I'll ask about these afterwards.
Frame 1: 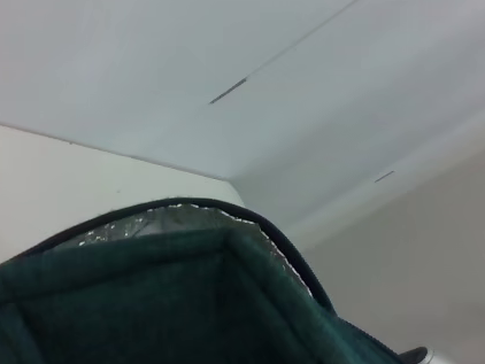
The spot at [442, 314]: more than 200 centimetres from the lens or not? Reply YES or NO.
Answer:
NO
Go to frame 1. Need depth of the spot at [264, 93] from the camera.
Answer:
About 71.8 centimetres from the camera.
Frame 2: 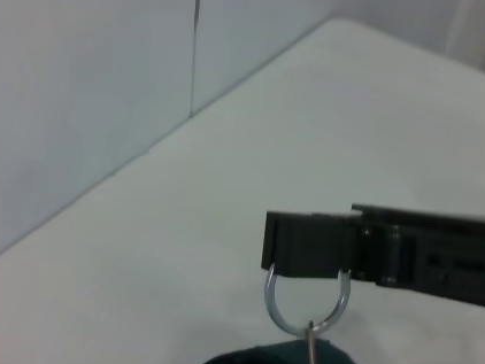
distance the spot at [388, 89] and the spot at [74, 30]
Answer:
Close to 36.3 centimetres.
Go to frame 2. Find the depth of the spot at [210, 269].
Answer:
About 52.6 centimetres.
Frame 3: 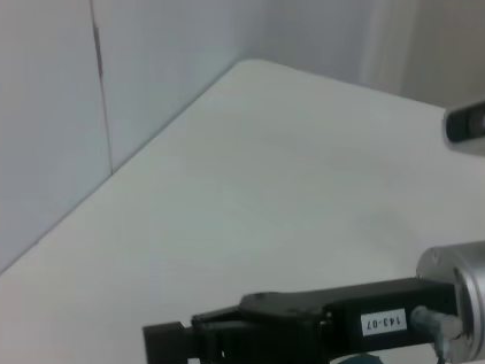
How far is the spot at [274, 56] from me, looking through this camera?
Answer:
It's about 88.3 centimetres away.
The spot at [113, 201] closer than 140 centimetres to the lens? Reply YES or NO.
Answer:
YES
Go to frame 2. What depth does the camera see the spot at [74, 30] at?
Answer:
The spot at [74, 30] sits about 45.8 centimetres away.
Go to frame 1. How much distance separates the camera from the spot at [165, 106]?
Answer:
64.4 centimetres from the camera.
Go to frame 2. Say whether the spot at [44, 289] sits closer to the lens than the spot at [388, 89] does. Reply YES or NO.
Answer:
YES
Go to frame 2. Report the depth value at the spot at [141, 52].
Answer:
Approximately 53.2 centimetres.
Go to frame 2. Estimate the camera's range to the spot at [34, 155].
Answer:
It's 48.8 centimetres away.
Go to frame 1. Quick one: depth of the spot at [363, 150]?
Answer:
107.6 centimetres, roughly.
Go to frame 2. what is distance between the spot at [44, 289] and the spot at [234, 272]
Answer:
About 13.9 centimetres.
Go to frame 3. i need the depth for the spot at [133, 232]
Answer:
The depth is 58.8 centimetres.
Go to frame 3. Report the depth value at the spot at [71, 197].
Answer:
About 59.1 centimetres.
